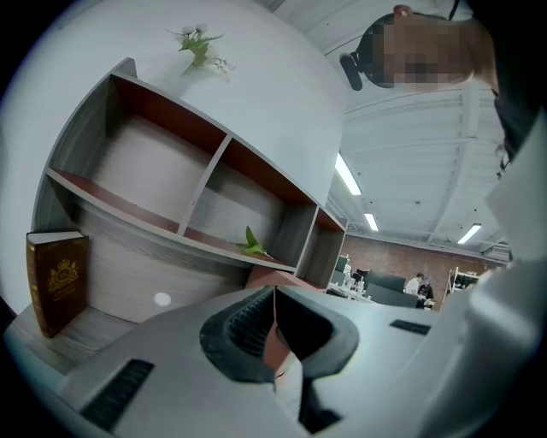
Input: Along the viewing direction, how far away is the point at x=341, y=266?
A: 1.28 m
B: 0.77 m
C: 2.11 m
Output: C
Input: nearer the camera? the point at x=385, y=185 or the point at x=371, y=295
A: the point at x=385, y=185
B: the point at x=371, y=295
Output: B
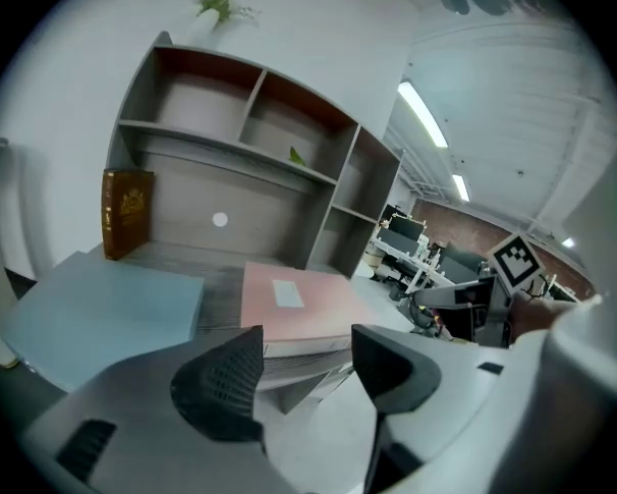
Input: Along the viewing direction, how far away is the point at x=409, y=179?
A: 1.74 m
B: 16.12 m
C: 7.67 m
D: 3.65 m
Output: D
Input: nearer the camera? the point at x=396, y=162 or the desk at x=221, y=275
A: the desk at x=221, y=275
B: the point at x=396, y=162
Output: A
